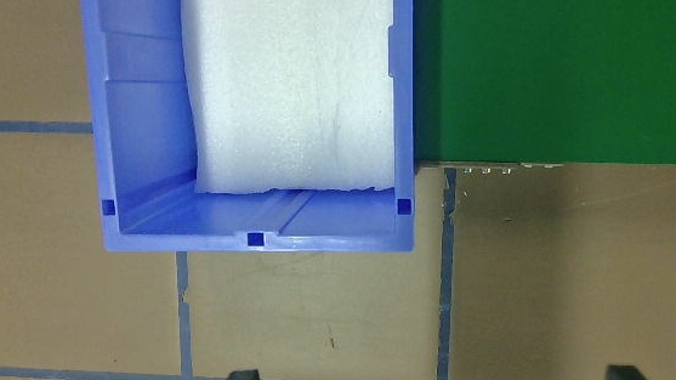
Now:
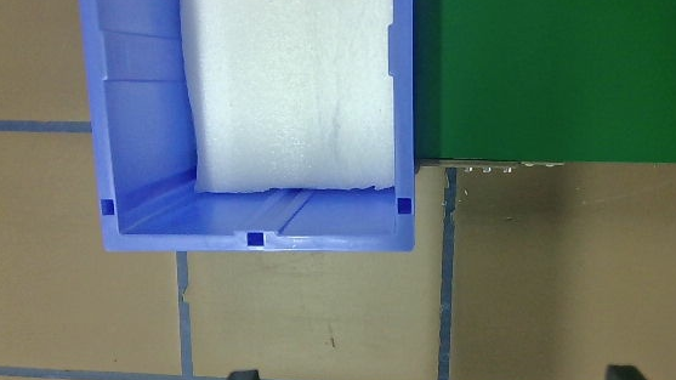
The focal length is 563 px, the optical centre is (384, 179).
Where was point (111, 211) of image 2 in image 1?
[111, 212]
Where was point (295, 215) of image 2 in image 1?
[295, 216]
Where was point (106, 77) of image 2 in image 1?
[107, 77]
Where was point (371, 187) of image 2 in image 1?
[371, 188]
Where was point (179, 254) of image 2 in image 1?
[179, 254]
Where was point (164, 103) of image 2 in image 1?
[165, 104]
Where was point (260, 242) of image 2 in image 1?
[260, 242]
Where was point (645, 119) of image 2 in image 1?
[643, 120]
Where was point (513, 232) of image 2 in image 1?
[513, 233]
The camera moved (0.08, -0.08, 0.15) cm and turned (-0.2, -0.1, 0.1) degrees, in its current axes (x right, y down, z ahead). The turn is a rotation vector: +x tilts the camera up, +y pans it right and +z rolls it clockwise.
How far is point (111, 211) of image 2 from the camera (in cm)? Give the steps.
Same point in image 1: (111, 212)
Lens distortion: small
With the camera's turn undone = (111, 212) rotated by (0.2, 0.1, -0.1) degrees = (112, 210)
Disparity in x = 112 - 111 = 1 px, too small to triangulate
Estimated depth ≈ 36.3 cm
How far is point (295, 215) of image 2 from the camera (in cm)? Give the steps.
Same point in image 1: (295, 216)
Lens distortion: small
With the camera's turn undone = (295, 216) rotated by (0.2, 0.1, -0.1) degrees = (296, 214)
Disparity in x = 296 - 295 = 1 px, too small to triangulate
Estimated depth ≈ 40.1 cm
